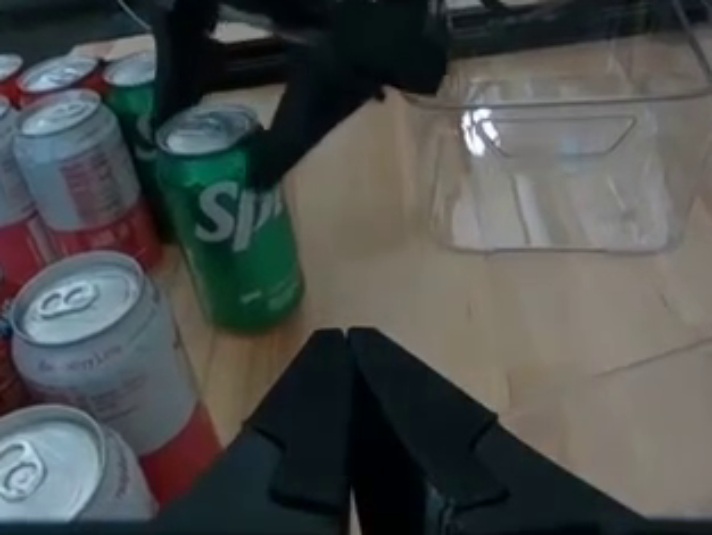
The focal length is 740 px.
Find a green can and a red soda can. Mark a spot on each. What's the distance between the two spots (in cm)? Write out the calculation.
Green can: pixel (230, 219), depth ≈ 38.5 cm
Red soda can: pixel (98, 356), depth ≈ 27.3 cm
Offset in the image plane ≈ 6.8 cm
Depth offset = 38.5 - 27.3 = 11.2 cm
Total distance = √(offset in the image plane² + depth offset²) = √(6.8² + 11.2²) = 13.1 cm
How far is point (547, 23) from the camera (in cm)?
65.4
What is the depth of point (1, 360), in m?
0.30
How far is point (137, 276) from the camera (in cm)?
29.9
